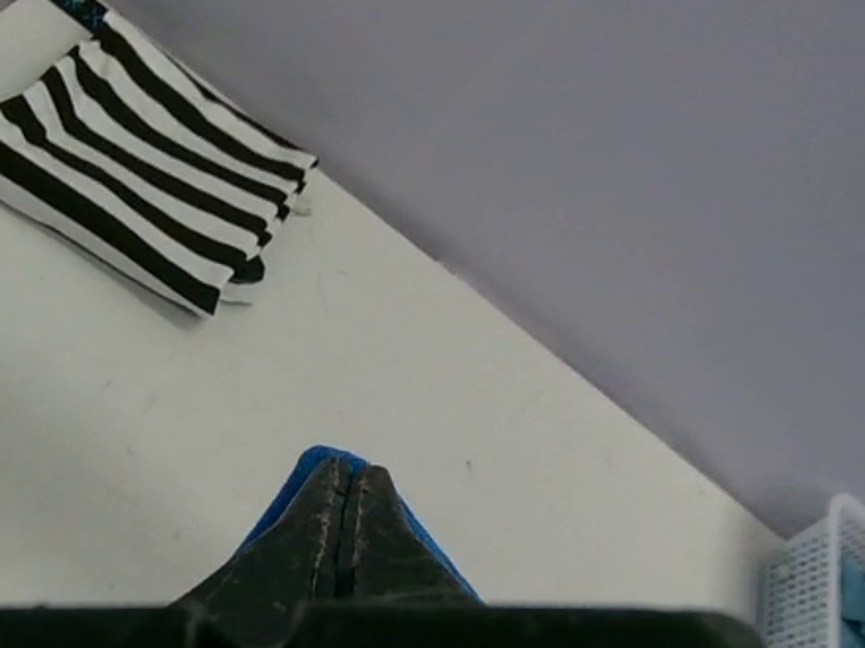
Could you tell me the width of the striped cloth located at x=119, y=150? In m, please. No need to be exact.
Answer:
0.19
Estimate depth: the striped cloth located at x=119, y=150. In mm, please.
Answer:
572
